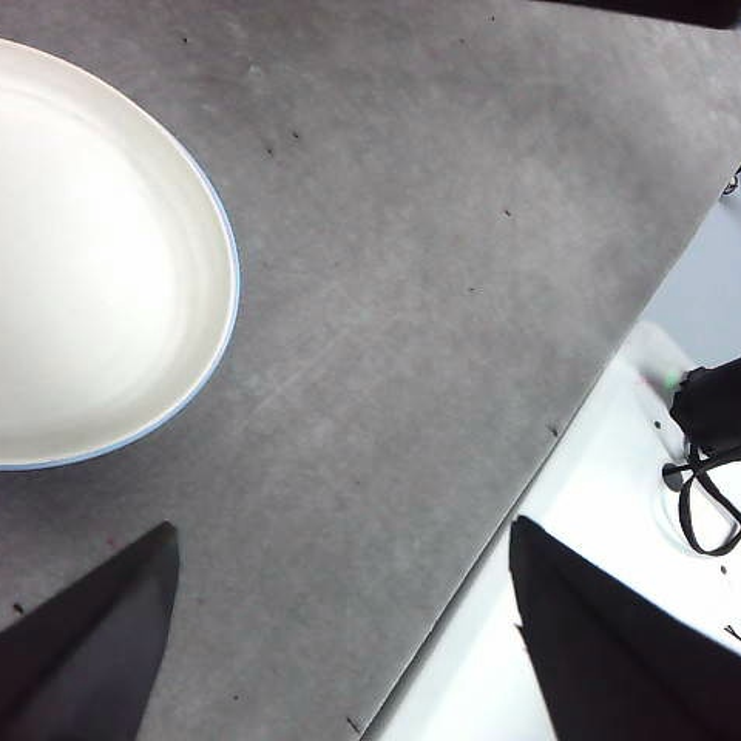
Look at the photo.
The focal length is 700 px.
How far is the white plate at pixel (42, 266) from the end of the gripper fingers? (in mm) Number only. 250
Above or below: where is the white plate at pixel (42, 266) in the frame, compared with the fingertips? above
